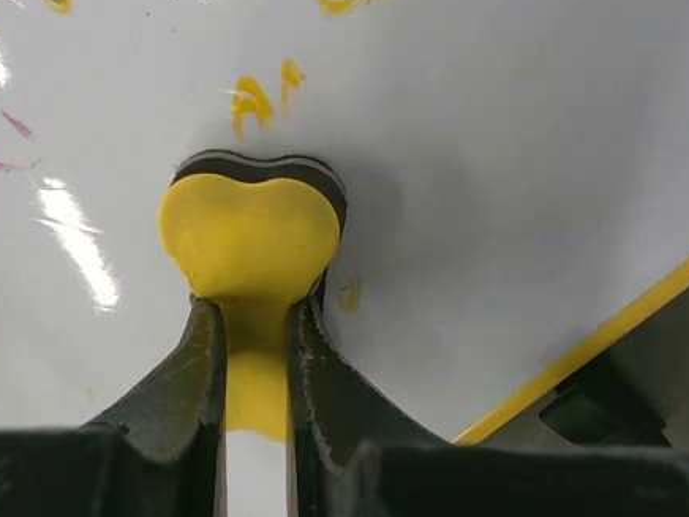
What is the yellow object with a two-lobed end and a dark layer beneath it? A board eraser
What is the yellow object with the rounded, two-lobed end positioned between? It is between the two dark fingers of the gripper.
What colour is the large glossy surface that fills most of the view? The large glossy surface is white.
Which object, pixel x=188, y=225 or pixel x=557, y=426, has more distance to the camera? pixel x=557, y=426
